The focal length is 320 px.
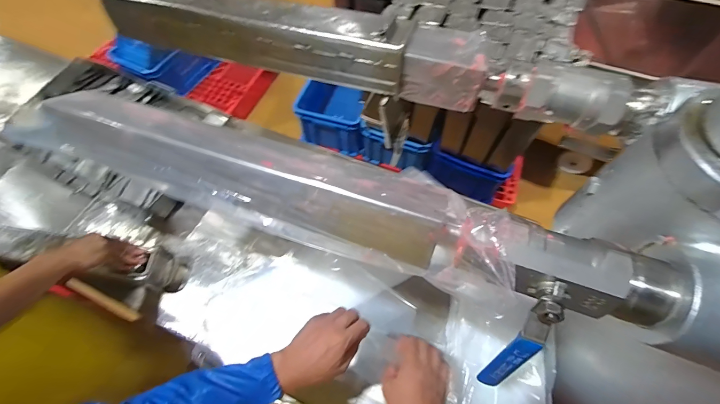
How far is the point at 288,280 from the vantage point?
90.5cm

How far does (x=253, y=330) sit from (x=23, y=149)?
3.288ft

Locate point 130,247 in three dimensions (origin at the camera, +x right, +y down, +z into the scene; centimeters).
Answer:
(-54.8, 10.8, 75.7)

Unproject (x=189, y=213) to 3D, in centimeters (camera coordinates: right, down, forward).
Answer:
(-54.2, 3.6, 101.4)

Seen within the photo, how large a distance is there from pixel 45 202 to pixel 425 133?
4.761ft

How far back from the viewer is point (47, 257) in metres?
0.622

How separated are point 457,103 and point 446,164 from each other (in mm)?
1008

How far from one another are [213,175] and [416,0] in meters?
1.393

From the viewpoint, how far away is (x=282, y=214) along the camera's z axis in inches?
16.31

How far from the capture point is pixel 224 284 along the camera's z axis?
2.953ft

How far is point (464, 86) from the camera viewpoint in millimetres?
507

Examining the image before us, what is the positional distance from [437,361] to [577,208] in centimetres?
31.9

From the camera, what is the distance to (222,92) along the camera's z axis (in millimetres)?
2038

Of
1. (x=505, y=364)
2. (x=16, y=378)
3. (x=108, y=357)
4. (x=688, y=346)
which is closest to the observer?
(x=688, y=346)

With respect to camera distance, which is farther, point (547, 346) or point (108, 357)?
point (108, 357)

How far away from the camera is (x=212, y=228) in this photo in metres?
1.007

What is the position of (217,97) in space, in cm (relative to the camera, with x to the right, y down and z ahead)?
(-89.2, -65.2, 201.7)

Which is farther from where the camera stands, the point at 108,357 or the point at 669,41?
the point at 669,41

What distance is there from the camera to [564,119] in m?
0.504

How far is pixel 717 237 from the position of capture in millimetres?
338

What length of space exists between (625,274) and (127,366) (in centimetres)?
129.9

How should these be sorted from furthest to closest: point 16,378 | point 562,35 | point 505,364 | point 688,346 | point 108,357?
1. point 562,35
2. point 108,357
3. point 16,378
4. point 505,364
5. point 688,346
